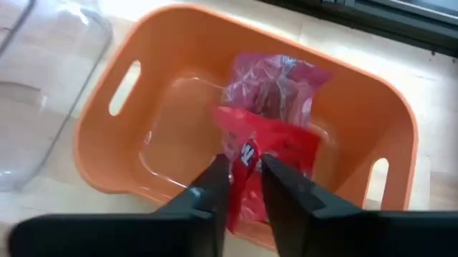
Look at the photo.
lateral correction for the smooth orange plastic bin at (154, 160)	left
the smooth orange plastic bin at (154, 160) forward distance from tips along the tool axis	4cm
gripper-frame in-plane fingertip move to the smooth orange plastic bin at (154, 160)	left by 6cm, then down by 2cm
